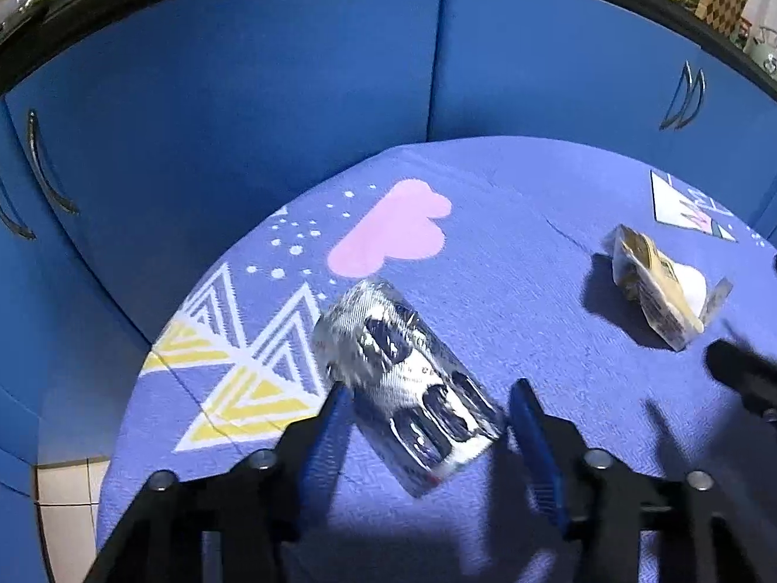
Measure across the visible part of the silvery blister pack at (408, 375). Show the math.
Real size ≈ 4.0 cm
Edges: (356, 418), (446, 346)
Size in the image = √((446 − 356)² + (418 − 346)²) = 115 px
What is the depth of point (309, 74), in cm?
21.9
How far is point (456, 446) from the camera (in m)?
0.104
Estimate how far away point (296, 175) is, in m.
0.287
